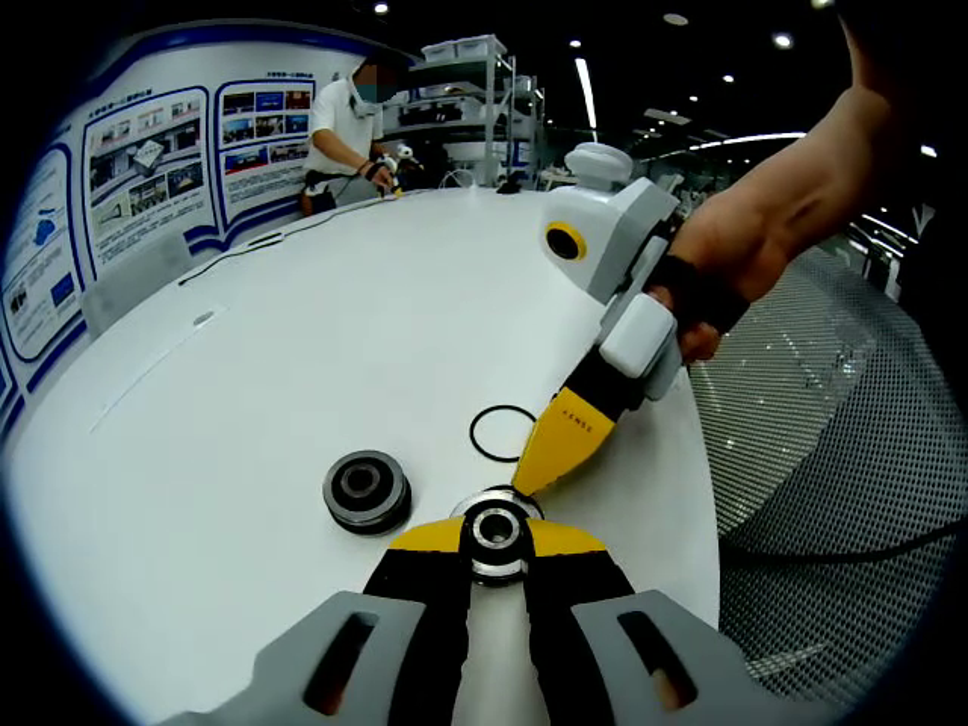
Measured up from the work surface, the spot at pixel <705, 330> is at 7.5 cm.
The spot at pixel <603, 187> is 13.3 cm above the work surface.
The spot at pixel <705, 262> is 10.8 cm above the work surface.
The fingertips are 2.5 cm off the work surface.
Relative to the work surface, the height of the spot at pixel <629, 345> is 7.9 cm.
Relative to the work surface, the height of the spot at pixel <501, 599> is 0.0 cm.
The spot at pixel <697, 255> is 11.0 cm above the work surface.
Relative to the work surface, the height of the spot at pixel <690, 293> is 9.4 cm.
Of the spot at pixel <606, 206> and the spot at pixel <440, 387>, the spot at pixel <606, 206> is higher.
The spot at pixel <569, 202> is 12.3 cm above the work surface.
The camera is 14.2 cm above the work surface.
